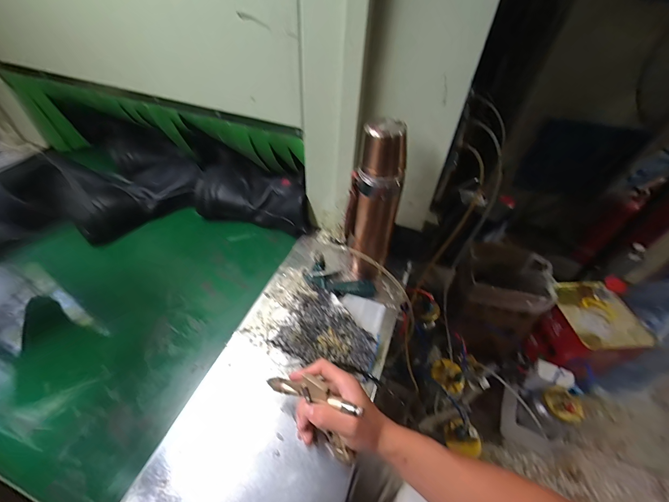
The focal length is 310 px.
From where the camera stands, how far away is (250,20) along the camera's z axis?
1.419 ft

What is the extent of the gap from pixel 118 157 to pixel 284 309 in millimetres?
585

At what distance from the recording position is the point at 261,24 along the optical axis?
16.96 inches

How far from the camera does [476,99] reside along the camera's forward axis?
78.5 centimetres

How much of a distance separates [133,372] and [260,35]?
1.737 feet

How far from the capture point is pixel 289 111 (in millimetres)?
508

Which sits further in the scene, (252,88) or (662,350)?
(662,350)

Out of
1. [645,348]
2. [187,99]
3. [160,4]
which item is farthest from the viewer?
[645,348]

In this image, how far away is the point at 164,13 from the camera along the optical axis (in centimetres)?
45.5

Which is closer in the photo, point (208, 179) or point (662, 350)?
point (208, 179)

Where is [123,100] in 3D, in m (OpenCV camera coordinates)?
(-0.444, -0.317, 0.646)

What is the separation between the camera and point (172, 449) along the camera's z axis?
1.261 feet

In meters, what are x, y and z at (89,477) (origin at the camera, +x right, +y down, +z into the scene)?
(-0.308, 0.285, 0.385)

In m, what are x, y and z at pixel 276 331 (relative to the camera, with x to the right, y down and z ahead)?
(-0.095, 0.130, 0.497)

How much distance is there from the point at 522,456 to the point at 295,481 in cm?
102.1

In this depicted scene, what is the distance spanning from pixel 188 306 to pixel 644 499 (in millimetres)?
1439

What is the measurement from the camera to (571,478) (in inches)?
38.46

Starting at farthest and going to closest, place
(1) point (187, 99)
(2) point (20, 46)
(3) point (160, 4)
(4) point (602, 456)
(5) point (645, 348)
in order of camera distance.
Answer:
(4) point (602, 456) > (5) point (645, 348) > (2) point (20, 46) > (1) point (187, 99) > (3) point (160, 4)

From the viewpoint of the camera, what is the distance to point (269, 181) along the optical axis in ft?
2.26

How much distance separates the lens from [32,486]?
0.39 m

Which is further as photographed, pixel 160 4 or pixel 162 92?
pixel 162 92

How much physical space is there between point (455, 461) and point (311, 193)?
483mm

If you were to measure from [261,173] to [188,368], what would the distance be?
44.2 cm
